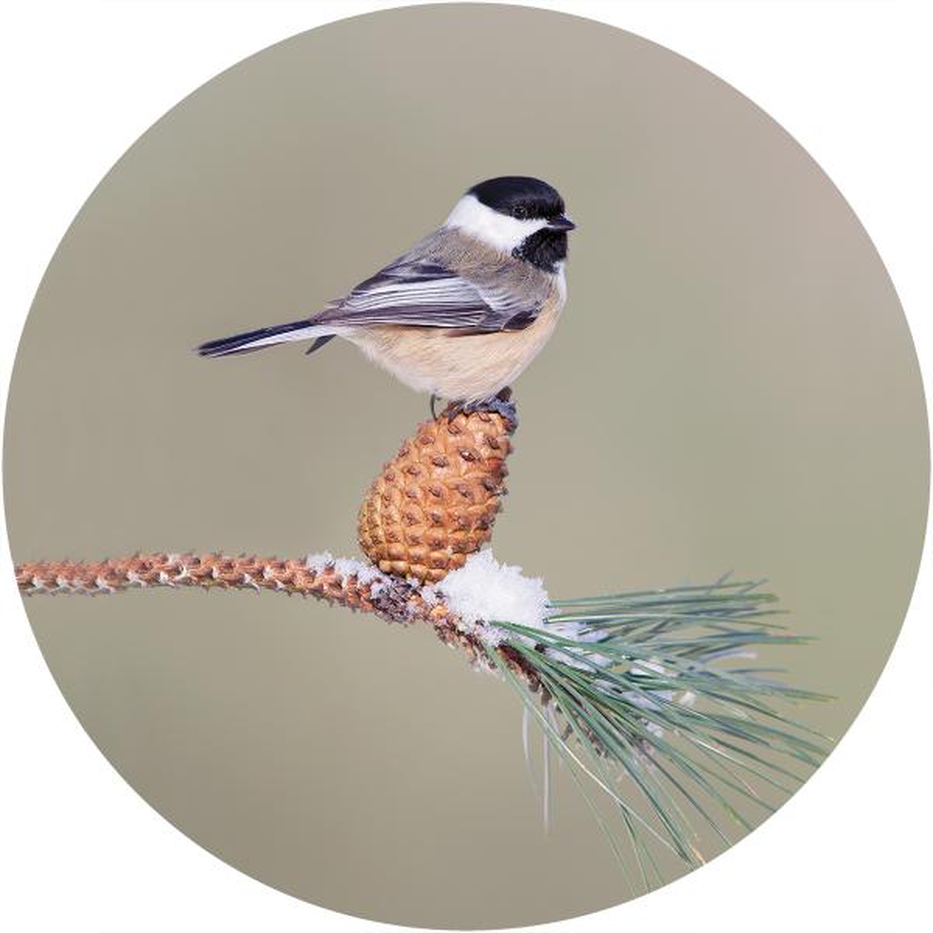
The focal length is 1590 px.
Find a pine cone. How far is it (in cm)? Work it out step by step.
Location: (437, 495)
Endpoints: (384, 573), (496, 412)
Size in pixels = √((496 − 384)² + (573 − 412)²) = 196 px
Physical size ≈ 5.9 cm
Depth = focal length × physical size ÷ size in pixels = 1590 × 5.9 ÷ 196 = 47.9 cm
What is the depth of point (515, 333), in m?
0.58
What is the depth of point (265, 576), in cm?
48.5
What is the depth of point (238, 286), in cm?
66.7
